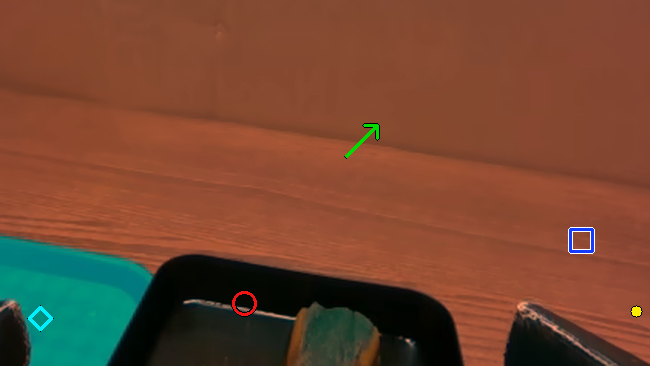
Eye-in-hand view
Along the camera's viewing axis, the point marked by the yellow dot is 428mm out.
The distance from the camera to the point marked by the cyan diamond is 316mm.
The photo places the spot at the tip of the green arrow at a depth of 627mm.
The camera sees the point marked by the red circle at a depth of 346mm.
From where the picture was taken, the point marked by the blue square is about 510mm away.
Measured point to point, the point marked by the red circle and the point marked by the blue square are 340mm apart.
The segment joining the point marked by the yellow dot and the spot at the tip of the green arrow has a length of 316mm.
